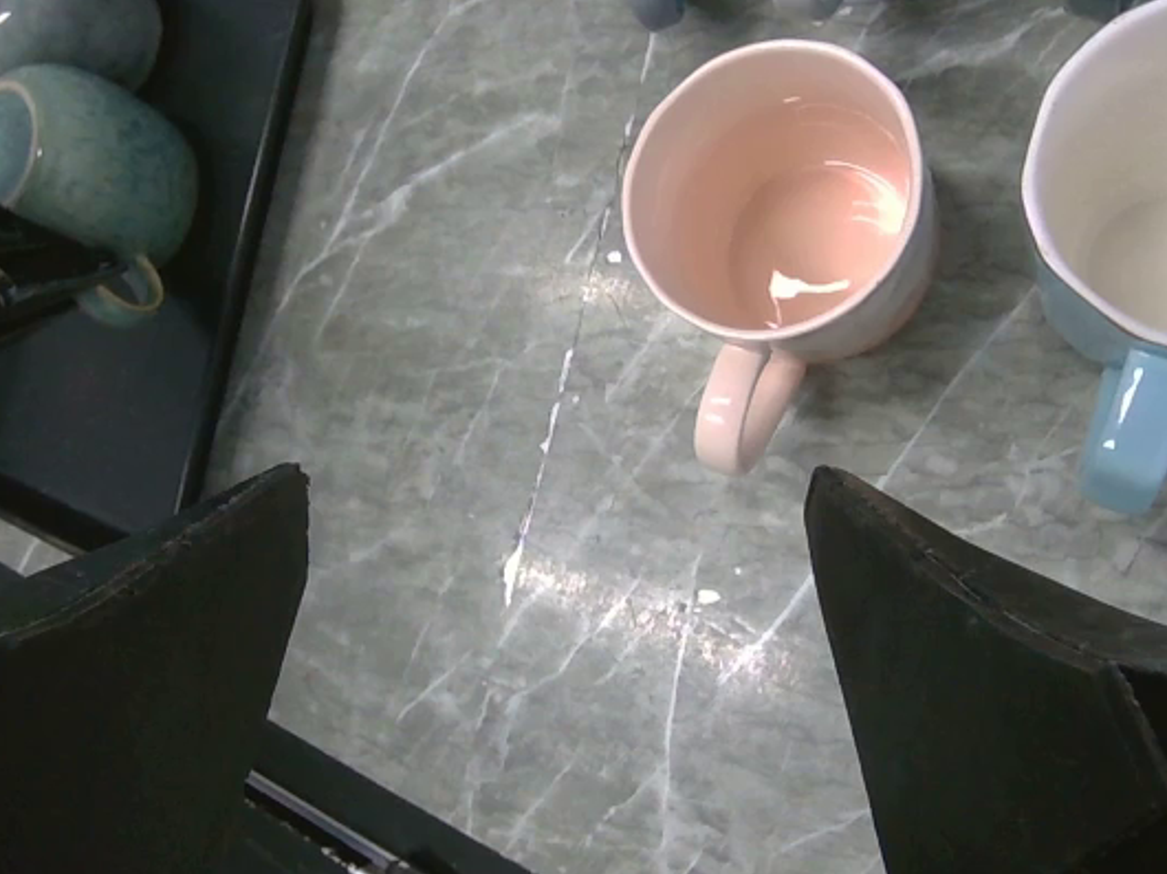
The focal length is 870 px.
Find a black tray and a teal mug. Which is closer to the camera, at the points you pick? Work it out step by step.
Black tray: pixel (78, 434), depth: about 50.6 cm
Teal mug: pixel (58, 144), depth: about 40.2 cm
Comparison: 40.2 < 50.6
Answer: teal mug
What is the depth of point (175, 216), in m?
0.457
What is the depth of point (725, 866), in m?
0.320
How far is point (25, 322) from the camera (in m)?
0.394
